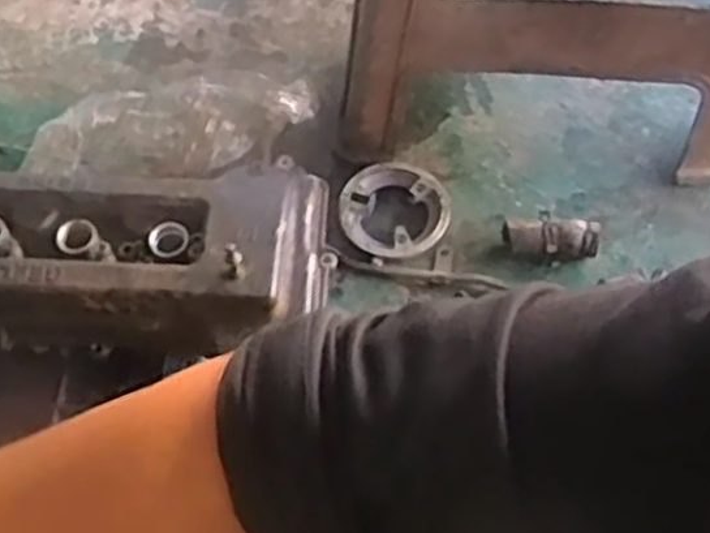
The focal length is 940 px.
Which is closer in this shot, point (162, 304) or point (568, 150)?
point (162, 304)

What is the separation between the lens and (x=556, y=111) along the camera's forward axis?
1.123 m

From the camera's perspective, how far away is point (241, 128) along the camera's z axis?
3.499 ft

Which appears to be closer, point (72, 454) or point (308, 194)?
point (72, 454)

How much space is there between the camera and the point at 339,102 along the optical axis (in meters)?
1.135

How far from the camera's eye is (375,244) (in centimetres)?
101.6

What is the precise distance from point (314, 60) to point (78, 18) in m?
0.311

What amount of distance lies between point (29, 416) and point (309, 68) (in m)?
0.535

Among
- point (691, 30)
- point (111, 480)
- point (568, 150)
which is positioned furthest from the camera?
point (568, 150)

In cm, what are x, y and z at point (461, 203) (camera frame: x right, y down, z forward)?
(11.9, -7.0, 104.8)

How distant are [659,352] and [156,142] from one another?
2.916 ft

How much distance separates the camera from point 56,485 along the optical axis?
0.837ft

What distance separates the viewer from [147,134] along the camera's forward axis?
104.6 cm

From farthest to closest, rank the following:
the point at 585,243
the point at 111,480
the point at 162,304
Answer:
the point at 585,243 > the point at 162,304 > the point at 111,480

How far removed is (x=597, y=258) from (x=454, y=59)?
0.883ft

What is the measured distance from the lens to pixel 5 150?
1098 mm

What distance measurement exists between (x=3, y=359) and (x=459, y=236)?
1.575 feet

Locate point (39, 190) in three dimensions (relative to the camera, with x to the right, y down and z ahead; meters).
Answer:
(-0.297, -0.071, 0.878)

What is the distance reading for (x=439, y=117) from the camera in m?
1.127

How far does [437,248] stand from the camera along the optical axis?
1.016 meters

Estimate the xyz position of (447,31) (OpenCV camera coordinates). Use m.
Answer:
(0.091, -0.231, 0.918)

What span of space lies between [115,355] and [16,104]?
453 mm
